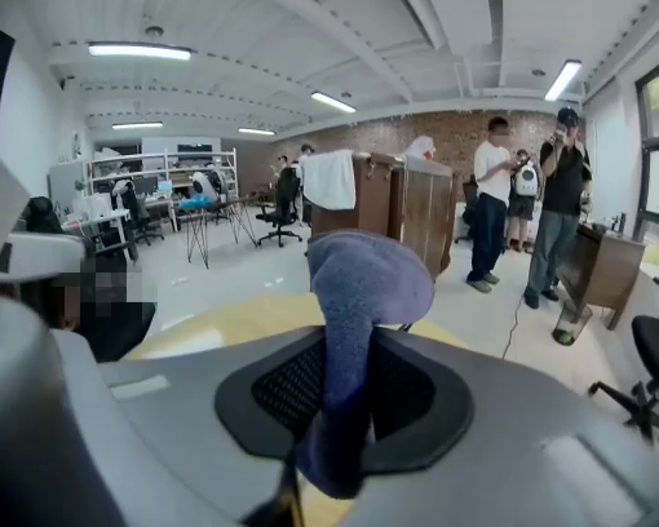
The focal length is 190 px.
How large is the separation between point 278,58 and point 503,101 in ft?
12.56

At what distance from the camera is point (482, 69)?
1381mm

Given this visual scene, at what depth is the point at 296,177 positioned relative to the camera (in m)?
2.56

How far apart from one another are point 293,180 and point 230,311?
8.183 ft

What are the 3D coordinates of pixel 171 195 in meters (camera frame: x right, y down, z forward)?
(-3.509, -1.331, 3.502)

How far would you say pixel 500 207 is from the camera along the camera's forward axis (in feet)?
3.93

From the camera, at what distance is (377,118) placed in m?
3.48

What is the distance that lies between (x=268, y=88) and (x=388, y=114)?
256.0 centimetres

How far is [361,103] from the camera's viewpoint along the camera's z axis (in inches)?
132.95

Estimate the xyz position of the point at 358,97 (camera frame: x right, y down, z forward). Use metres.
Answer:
(0.548, -3.488, 3.162)

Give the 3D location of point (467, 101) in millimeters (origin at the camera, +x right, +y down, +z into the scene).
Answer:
(2478, -2881, 2233)

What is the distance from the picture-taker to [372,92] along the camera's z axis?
2.88m

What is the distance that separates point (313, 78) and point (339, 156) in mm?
3361

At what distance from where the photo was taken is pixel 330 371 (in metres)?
0.10

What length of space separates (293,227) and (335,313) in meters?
3.62

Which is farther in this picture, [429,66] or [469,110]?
[469,110]

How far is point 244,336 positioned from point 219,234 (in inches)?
140.38

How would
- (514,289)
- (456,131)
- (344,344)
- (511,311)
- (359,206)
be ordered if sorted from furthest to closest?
(456,131) → (514,289) → (511,311) → (359,206) → (344,344)

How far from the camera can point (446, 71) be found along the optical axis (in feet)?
5.85

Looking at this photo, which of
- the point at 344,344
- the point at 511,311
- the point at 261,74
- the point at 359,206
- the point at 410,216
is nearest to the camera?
the point at 344,344

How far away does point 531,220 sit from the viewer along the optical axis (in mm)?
1872

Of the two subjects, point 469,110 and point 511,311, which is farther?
point 469,110
